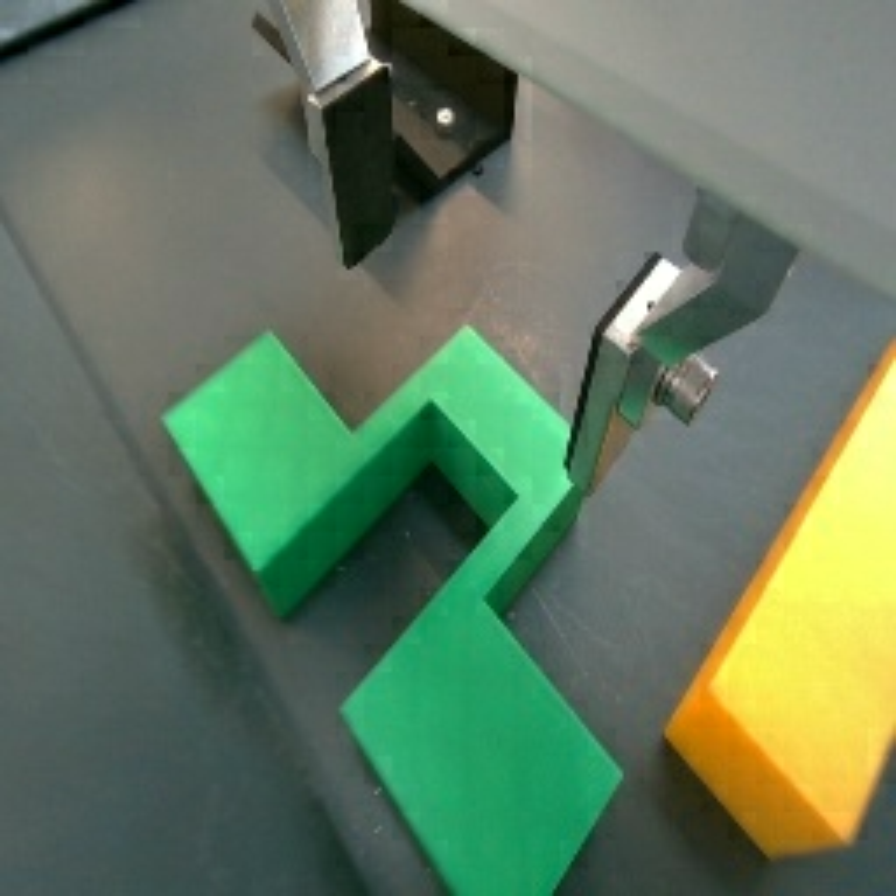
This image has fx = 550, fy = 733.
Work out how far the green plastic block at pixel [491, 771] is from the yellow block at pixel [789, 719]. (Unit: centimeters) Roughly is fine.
around 8 centimetres
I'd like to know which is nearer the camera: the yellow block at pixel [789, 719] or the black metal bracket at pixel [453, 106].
the yellow block
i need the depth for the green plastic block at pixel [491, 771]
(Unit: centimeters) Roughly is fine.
around 14 centimetres
